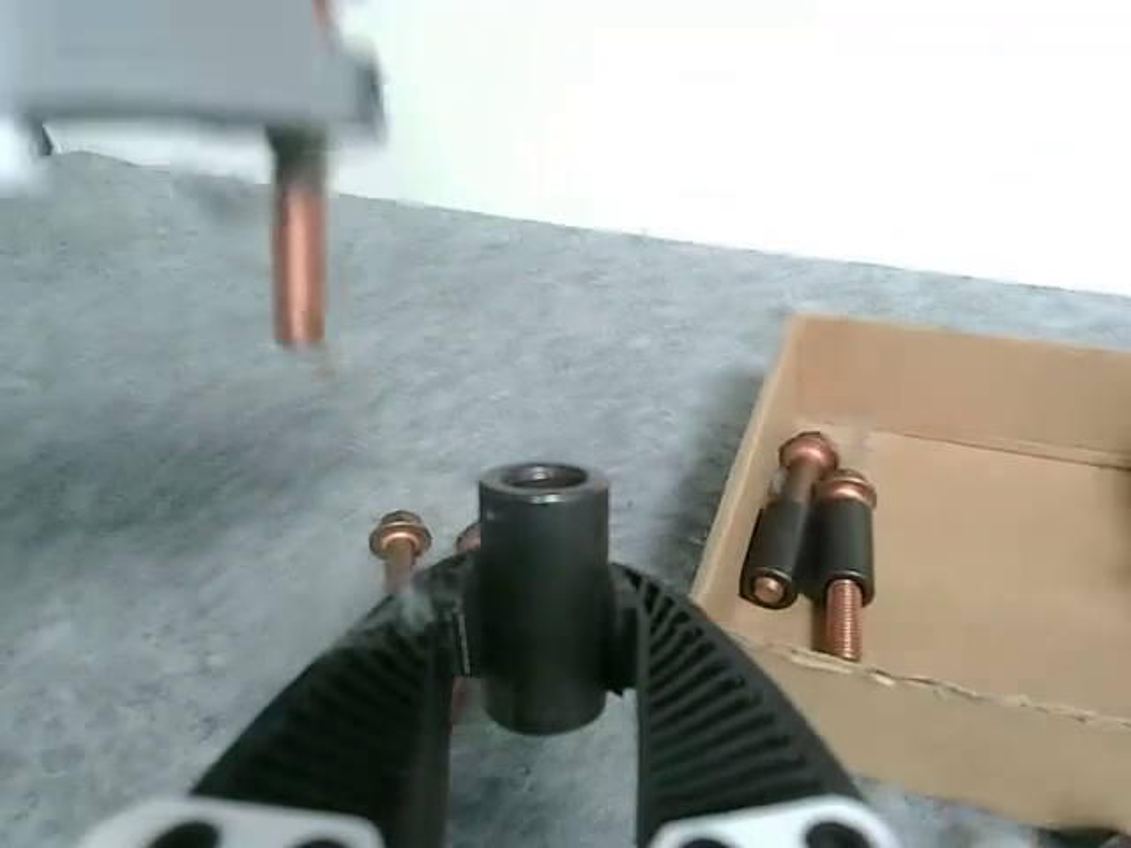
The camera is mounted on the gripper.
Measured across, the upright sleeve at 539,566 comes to 0.8 inches.
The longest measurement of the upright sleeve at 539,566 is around 1.5 inches.
